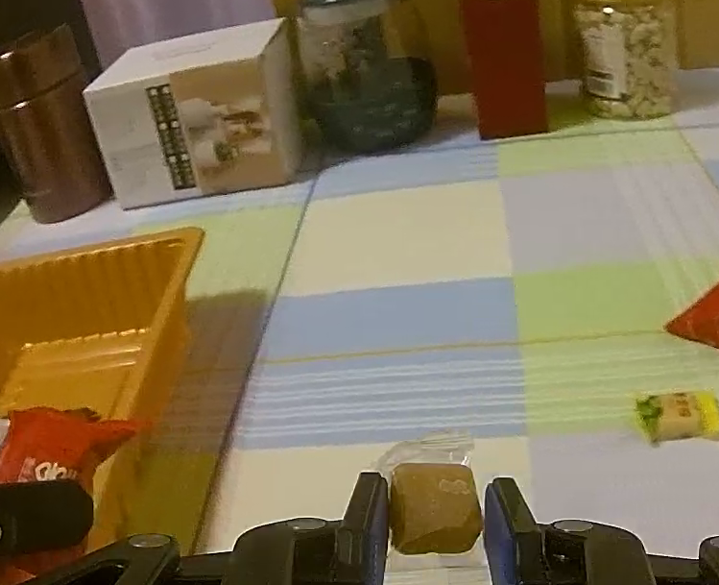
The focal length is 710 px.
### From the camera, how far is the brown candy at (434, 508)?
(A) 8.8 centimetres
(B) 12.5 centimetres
B

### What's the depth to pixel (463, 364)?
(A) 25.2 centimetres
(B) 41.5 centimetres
B

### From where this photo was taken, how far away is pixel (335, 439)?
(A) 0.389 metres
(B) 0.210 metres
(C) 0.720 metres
A

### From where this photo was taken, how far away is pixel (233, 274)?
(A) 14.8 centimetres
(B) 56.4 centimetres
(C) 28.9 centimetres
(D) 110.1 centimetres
B

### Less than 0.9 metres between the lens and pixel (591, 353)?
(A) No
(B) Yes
B

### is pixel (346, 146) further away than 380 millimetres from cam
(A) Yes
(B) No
A

